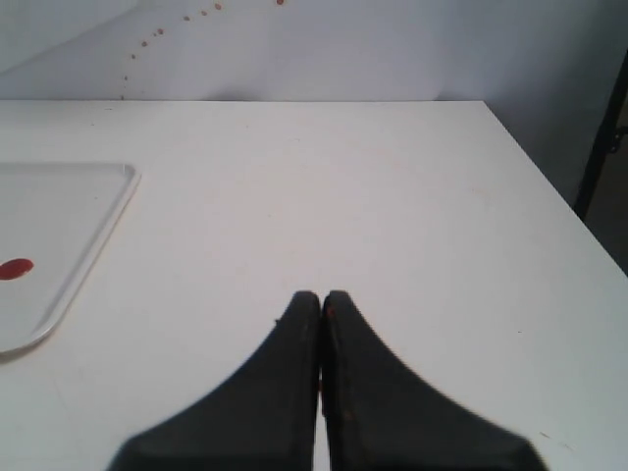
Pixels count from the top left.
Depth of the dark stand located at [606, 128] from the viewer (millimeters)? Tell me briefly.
Roughly 675 millimetres from the viewpoint.
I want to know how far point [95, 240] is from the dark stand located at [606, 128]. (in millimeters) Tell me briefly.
~661 millimetres
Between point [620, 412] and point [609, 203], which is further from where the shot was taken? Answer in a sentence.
Point [609, 203] is farther.
